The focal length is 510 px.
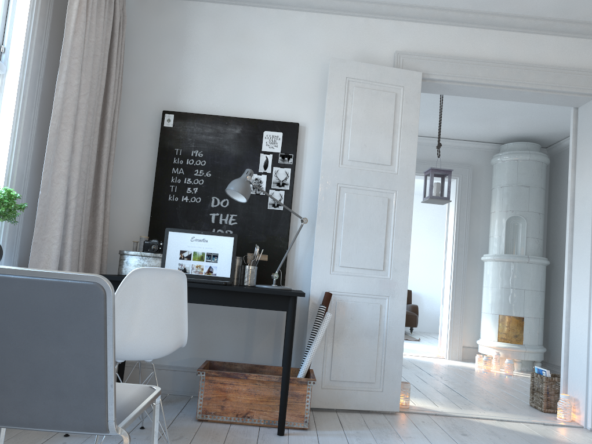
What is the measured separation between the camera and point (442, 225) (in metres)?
10.7

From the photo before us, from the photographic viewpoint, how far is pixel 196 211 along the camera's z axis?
3.50m

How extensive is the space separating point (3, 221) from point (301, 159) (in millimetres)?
1887

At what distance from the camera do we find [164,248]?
3.14m

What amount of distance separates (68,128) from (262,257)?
53.8 inches

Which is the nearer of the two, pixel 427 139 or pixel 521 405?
pixel 521 405

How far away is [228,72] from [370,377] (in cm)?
232

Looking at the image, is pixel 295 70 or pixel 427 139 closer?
pixel 295 70

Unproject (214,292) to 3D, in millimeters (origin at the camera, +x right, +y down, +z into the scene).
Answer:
(-444, 382, 2783)

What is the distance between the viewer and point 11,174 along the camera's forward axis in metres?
2.69

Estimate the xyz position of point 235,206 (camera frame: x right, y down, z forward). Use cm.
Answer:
(-42, -10, 351)

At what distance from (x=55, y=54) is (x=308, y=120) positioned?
1650 mm

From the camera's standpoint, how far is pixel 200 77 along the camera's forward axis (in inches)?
144

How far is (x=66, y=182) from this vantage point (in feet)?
9.10

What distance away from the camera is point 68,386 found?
1.15 metres

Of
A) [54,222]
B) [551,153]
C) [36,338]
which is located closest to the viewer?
[36,338]

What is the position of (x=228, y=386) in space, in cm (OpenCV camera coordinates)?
(-38, 92, 285)

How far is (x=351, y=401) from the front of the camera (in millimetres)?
3314

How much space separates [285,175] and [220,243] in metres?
0.71

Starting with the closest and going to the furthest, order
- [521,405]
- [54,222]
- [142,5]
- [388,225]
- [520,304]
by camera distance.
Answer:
[54,222] < [388,225] < [142,5] < [521,405] < [520,304]

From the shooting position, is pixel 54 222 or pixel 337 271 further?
pixel 337 271

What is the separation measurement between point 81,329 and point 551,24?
3798 millimetres

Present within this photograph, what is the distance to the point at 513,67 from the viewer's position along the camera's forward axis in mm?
3684
